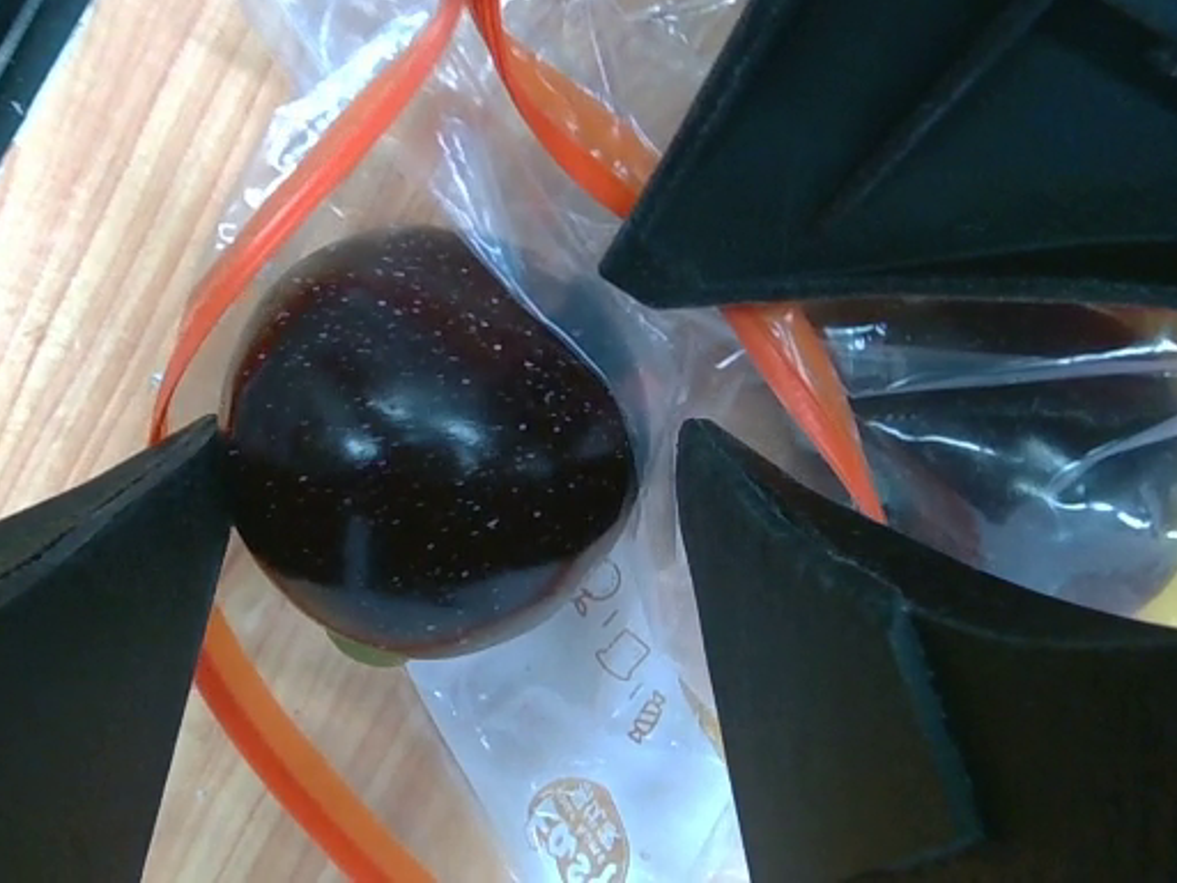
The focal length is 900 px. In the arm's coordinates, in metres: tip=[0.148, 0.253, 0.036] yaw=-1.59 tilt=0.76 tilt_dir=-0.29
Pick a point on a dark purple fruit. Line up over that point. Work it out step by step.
Dark purple fruit: at (433, 479)
Going straight down, the gripper lands at: (455, 442)
Error right in the picture ≈ -0.008 m
Error up in the picture ≈ 0.003 m
Picture right, in the arm's axes = (cos(yaw), sin(yaw)) = (cos(-1.59), sin(-1.59)) = (-0.019, -1.000)
Picture up, in the arm's axes = (-sin(yaw), cos(yaw)) = (1.000, -0.019)
Move = error right × picture right + error up × picture up = -0.008 × (-0.019, -1.000) + 0.003 × (1.000, -0.019) = (0.003, 0.008) m
Goal = tip + move = (0.148, 0.253) + (0.003, 0.008) = (0.151, 0.261) m
Distance to move = √(0.003² + 0.008²) = 0.009 m
Already lined up (within 0.02 m)? 0.009 < 0.02, so yes
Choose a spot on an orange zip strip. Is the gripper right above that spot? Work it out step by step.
Orange zip strip: at (559, 111)
Going straight down, the gripper lands at: (455, 442)
Error right in the picture ≈ 0.016 m
Error up in the picture ≈ 0.053 m
Picture right, in the arm's axes = (cos(yaw), sin(yaw)) = (cos(-1.59), sin(-1.59)) = (-0.019, -1.000)
Picture up, in the arm's axes = (-sin(yaw), cos(yaw)) = (1.000, -0.019)
Move = error right × picture right + error up × picture up = 0.016 × (-0.019, -1.000) + 0.053 × (1.000, -0.019) = (0.053, -0.017) m
Goal = tip + move = (0.148, 0.253) + (0.053, -0.017) = (0.201, 0.236) m
Distance to move = √(0.053² + (-0.017)²) = 0.056 m
Lined up (within 0.02 m)? 0.056 ≥ 0.02, so no
